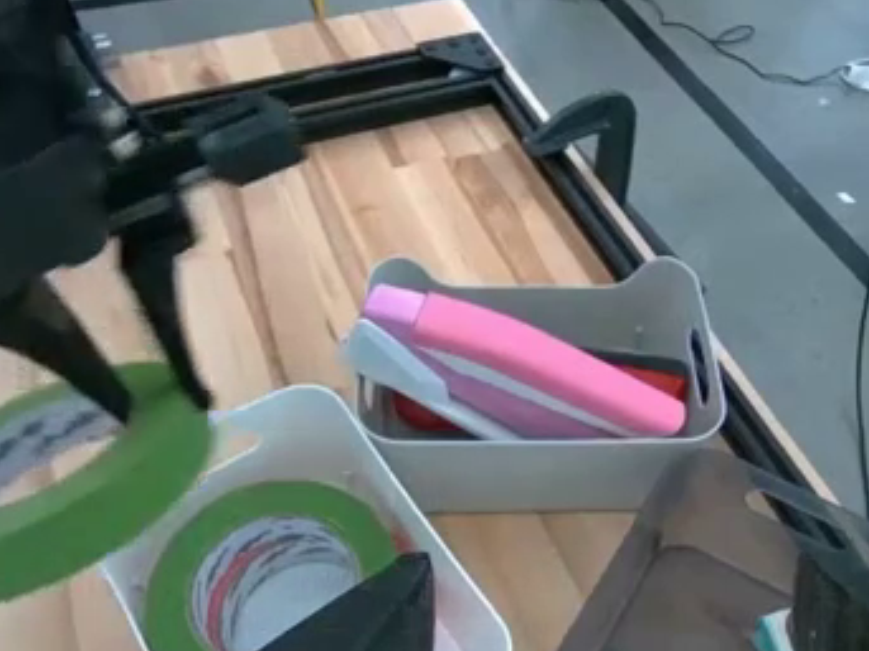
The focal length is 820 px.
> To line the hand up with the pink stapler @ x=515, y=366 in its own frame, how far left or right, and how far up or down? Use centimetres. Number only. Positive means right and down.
[-2.7, 5.4]
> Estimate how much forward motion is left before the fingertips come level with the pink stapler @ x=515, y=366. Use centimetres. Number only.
31.1
